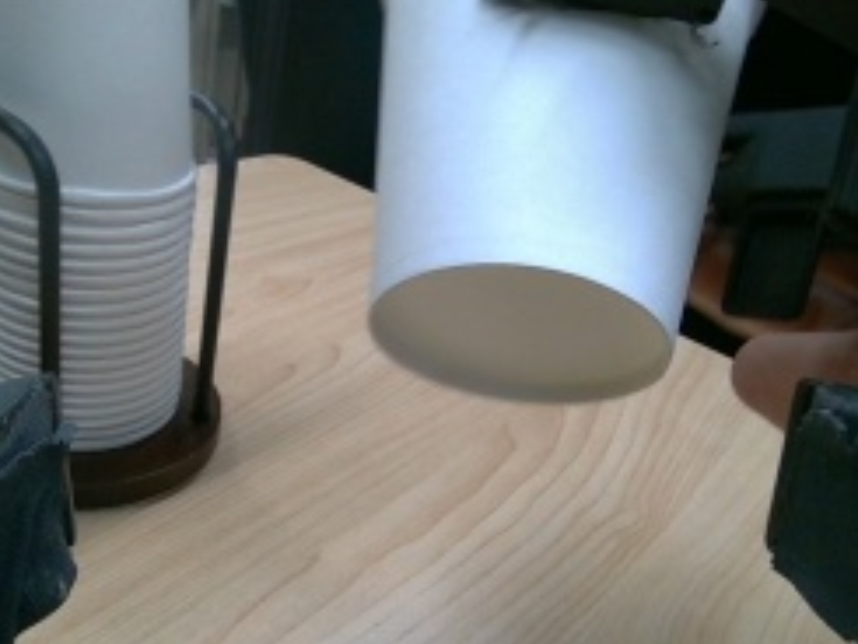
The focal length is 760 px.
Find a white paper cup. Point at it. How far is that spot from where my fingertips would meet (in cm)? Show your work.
Where the fingertips would meet: pixel (408, 446), depth ≈ 11.4 cm
White paper cup: pixel (558, 106), depth ≈ 11.4 cm
Forward = object depth - fingertip depth = 11.4 - 11.4 = 0.0 cm
Right of the fingertips ≈ 2.3 cm
Down from the fingertips ≈ -5.1 cm
Total distance = sqrt(forward^2 + right^2 + down^2) = sqrt(0.0^2 + 2.3^2 + (-5.1)^2) = 5.6 cm
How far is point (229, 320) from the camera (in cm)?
40.4
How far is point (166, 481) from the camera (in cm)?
28.4
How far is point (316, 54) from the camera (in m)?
1.490
